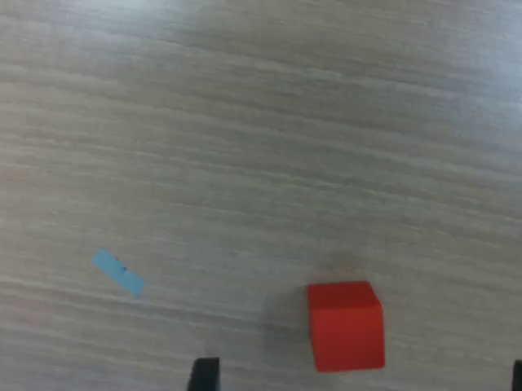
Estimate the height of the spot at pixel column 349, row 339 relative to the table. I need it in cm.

2.6

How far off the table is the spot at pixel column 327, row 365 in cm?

2.6

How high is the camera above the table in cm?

19.4

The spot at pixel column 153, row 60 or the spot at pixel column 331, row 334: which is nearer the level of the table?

spot at pixel column 153, row 60

